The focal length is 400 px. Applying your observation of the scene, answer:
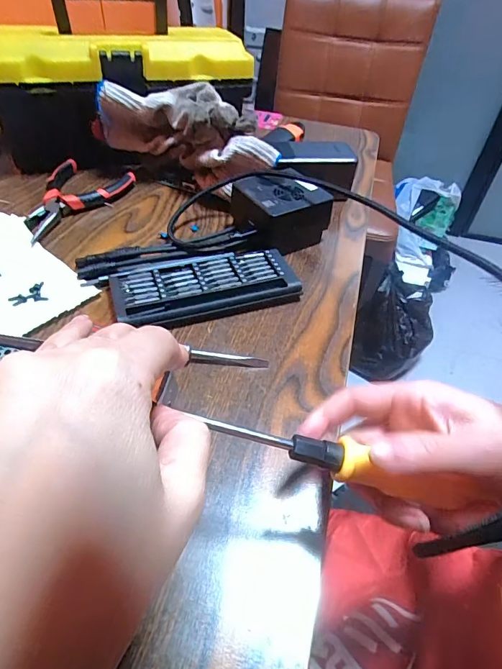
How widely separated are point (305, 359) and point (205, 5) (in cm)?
141.1

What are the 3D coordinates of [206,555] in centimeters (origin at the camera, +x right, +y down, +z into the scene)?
(-2.4, 11.8, 21.6)

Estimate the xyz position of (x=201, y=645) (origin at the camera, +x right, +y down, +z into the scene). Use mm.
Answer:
(-23, 145, 189)

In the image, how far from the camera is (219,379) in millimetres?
294

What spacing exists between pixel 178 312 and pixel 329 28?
1.083 m

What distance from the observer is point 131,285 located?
337 millimetres

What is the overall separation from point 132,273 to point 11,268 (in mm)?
110

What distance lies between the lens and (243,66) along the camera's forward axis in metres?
0.455

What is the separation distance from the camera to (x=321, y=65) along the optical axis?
1120mm

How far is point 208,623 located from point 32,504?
0.150 metres

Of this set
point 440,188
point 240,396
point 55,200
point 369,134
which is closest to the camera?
point 240,396

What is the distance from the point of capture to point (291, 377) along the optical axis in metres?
0.300

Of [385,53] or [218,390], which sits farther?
[385,53]

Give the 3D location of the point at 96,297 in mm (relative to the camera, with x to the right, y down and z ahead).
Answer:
(-130, -31, 340)

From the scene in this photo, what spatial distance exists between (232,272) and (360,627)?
301 millimetres

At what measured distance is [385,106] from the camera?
3.586 ft

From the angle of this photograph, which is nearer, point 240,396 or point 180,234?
point 240,396

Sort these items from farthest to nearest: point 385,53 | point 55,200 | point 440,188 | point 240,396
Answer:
point 440,188 > point 385,53 > point 55,200 > point 240,396

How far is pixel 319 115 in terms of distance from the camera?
1207 millimetres

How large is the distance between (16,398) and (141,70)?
0.461 m

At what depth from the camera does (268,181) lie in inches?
15.83

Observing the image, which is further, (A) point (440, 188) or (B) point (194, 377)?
(A) point (440, 188)

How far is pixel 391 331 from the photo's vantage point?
3.796 feet
